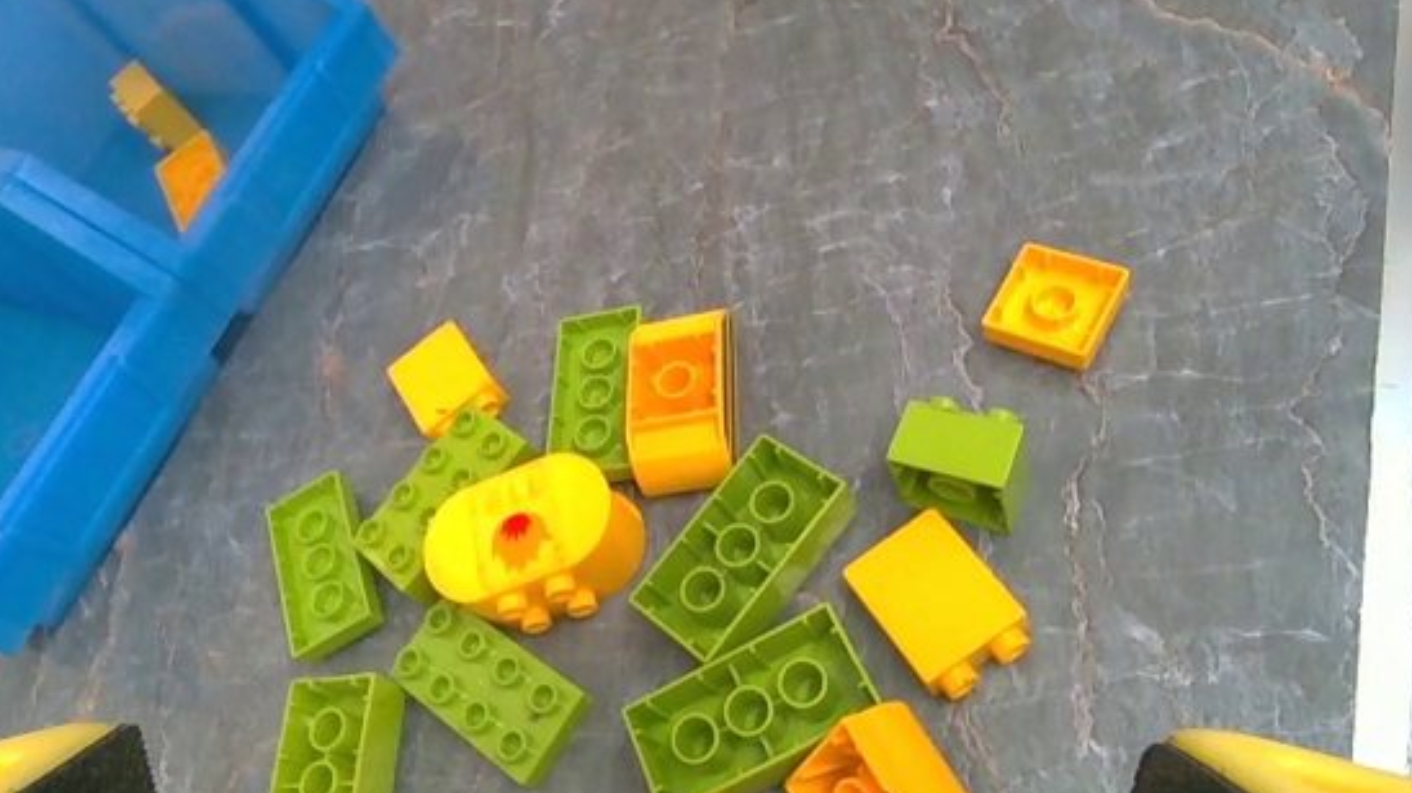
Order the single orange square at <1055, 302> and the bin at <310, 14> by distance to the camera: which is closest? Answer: The single orange square, it seems.
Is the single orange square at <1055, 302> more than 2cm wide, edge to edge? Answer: Yes.
